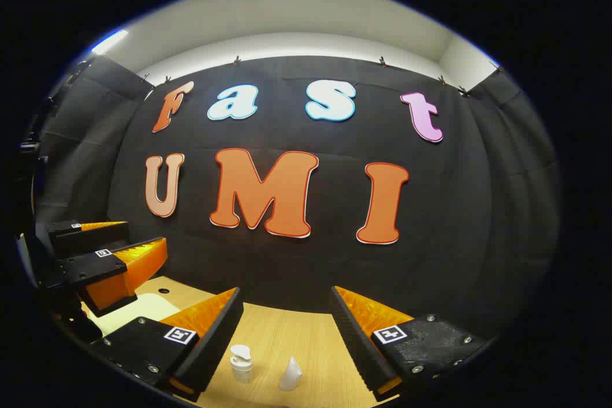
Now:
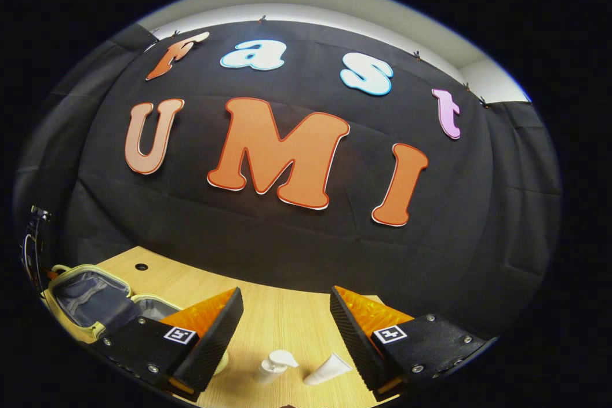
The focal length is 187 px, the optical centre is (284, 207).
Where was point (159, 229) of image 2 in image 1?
[178, 261]
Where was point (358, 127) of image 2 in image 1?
[327, 157]
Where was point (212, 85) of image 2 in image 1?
[203, 138]
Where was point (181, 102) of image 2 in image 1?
[182, 157]
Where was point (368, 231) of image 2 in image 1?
[357, 252]
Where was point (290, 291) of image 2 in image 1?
[294, 312]
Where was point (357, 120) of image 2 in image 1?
[326, 150]
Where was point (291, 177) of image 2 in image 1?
[274, 212]
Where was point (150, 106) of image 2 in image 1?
[160, 159]
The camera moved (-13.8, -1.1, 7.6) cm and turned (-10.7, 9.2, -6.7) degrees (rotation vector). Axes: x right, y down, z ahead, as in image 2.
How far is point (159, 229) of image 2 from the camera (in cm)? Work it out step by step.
Same point in image 1: (178, 261)
Lens distortion: too large to triangulate
Depth ≈ 55.9 cm
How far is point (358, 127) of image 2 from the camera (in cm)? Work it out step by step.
Same point in image 1: (327, 157)
Lens distortion: too large to triangulate
Depth ≈ 46.9 cm
